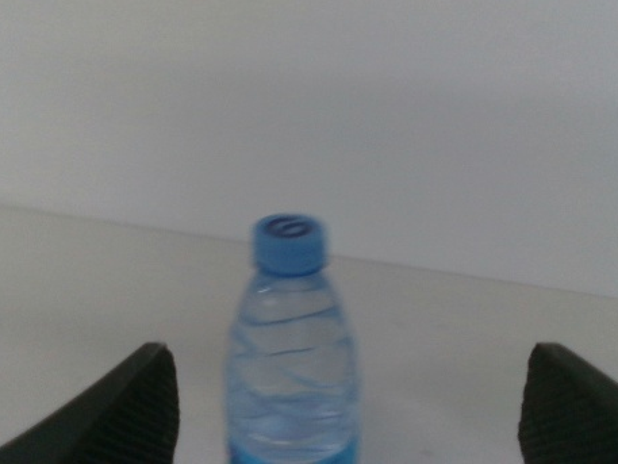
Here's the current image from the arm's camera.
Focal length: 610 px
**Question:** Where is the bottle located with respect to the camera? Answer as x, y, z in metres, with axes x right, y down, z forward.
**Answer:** (-0.013, 0.057, 0.244)

